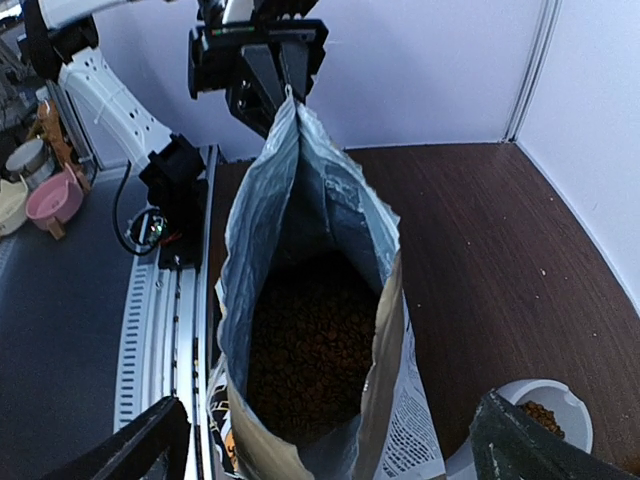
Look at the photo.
Q: Where along the depth axis is the point at (486, 36), counting from the camera? I need it in millimeters. No need to be exact.
A: That's 575 mm.
Q: Is the separation between the point at (68, 106) and the camera under 300 mm?
A: No
Q: Which of these two is further from the camera: the point at (321, 129), the point at (343, 45)?
A: The point at (343, 45) lies farther out.
Q: Say which is more distant from the camera: the point at (114, 242) or the point at (512, 442).
A: Probably the point at (114, 242).
Q: how far away is the point at (133, 284) from the camera in this shot
I need it in millimeters. No need to be exact.
A: Close to 457 mm.
